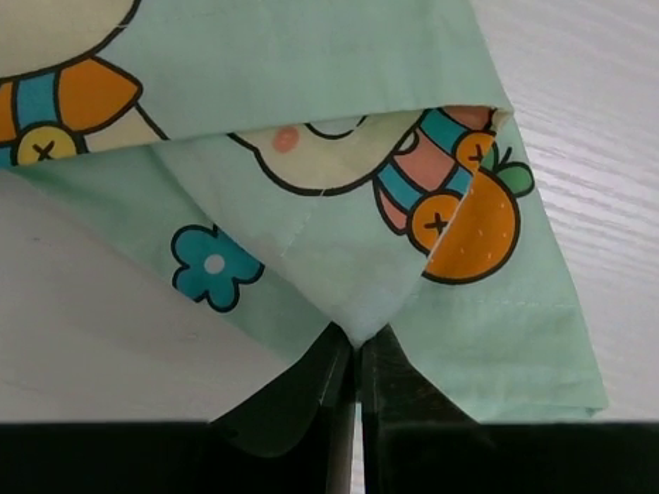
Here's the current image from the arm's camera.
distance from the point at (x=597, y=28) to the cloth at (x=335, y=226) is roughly 9 centimetres
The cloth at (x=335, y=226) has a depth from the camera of 14 centimetres.
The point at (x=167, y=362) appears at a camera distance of 15 centimetres.
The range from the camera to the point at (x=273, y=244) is 14 centimetres.
